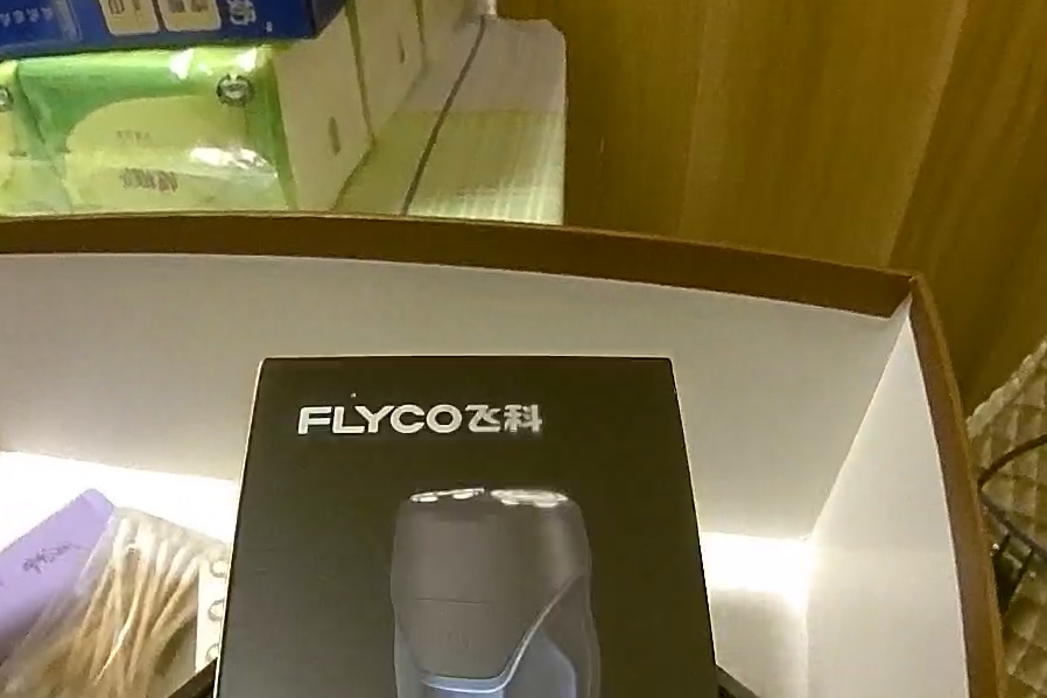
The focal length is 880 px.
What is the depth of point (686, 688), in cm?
11.2
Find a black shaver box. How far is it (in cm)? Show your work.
Position in the image: (469, 628)
Edge pixels: (223, 641), (711, 639)
Size in the image = sqrt((711 - 223)**2 + (641 - 639)**2) = 488 px
True size ~ 6.8 cm
Depth = focal length * true size / size in the image = 880 * 6.8 / 488 = 12.3 cm
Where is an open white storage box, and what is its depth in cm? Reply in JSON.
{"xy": [877, 406], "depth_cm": 19.7}
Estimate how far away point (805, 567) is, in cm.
25.7
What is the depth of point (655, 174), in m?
0.564
